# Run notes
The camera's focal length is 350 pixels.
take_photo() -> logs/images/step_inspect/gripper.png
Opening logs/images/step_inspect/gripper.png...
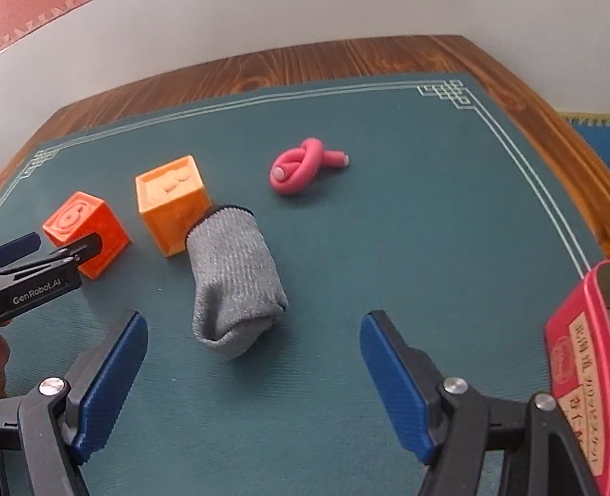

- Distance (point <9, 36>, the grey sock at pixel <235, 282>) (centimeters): 95.7
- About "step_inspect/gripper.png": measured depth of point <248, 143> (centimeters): 38.3
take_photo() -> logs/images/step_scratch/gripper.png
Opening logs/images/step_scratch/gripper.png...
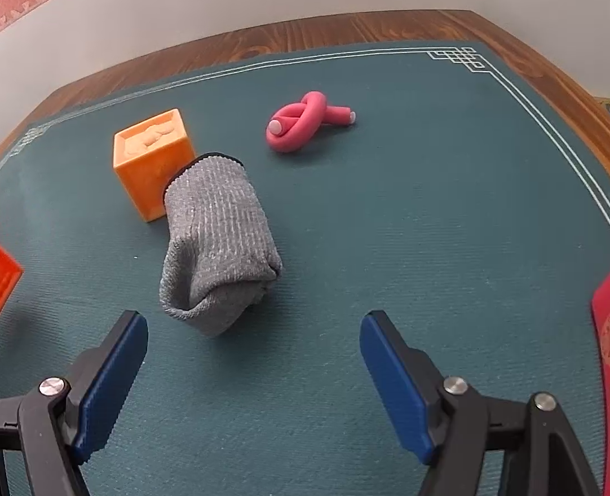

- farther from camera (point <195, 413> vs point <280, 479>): point <195, 413>
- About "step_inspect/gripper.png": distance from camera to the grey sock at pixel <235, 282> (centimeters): 19.0
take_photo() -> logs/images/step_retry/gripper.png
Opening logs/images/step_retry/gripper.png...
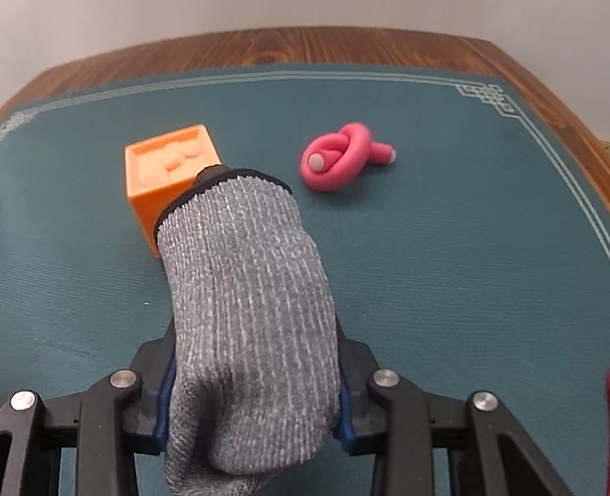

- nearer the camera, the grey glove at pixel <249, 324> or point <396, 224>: grey glove at pixel <249, 324>
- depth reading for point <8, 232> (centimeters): 22.3
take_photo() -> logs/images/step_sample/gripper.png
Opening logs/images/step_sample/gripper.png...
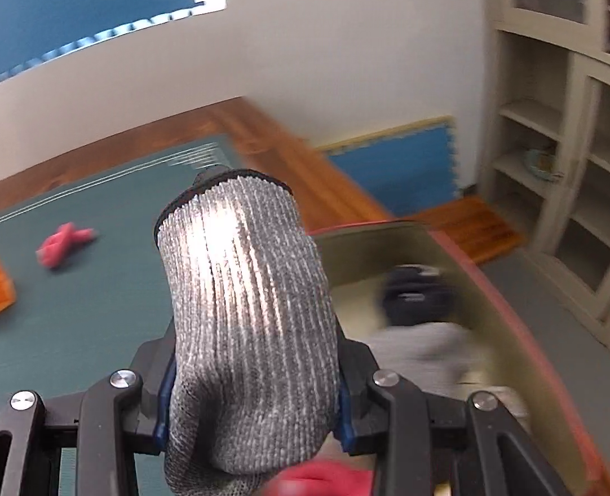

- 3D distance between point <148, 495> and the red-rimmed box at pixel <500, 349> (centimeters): 24.9
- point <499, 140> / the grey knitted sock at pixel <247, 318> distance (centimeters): 154.4
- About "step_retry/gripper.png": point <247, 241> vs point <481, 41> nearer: point <247, 241>
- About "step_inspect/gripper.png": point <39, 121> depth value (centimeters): 70.1
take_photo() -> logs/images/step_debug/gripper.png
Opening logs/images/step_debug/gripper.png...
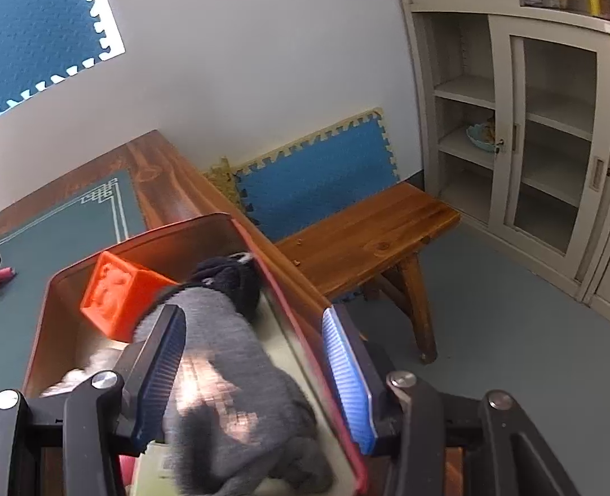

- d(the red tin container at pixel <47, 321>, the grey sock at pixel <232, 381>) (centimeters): 19.7
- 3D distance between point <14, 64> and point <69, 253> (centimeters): 61.1
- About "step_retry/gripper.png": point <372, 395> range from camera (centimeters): 7.8
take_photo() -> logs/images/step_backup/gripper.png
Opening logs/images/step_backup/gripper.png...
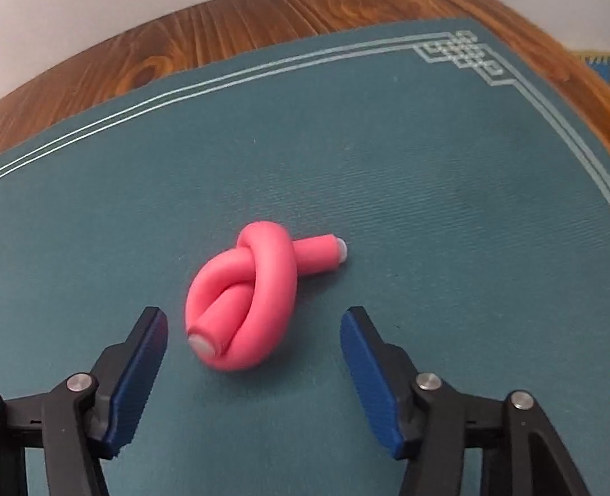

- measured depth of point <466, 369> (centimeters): 12.7
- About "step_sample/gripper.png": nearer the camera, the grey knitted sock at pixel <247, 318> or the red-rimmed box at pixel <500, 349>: grey knitted sock
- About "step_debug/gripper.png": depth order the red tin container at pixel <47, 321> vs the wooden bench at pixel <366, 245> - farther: wooden bench
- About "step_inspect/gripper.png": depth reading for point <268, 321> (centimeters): 19.6
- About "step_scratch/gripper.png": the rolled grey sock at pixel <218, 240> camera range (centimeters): 14.5
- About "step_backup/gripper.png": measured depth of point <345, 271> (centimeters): 15.7
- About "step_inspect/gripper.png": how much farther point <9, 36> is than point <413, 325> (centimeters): 30.0
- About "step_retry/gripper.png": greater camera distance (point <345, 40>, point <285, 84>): point <345, 40>
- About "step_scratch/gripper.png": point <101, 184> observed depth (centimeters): 28.7
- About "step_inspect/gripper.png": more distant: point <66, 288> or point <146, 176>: point <146, 176>
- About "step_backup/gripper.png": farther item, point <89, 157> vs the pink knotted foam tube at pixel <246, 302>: point <89, 157>
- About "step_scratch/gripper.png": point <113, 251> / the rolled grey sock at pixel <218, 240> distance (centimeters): 13.0
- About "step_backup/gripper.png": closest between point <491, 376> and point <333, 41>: point <491, 376>
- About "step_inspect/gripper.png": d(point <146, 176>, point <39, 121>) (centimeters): 77.8
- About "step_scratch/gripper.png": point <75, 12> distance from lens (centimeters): 50.6
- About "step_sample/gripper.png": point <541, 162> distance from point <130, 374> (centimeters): 161.5
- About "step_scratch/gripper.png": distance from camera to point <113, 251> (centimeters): 22.6
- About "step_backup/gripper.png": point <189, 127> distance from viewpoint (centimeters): 22.5
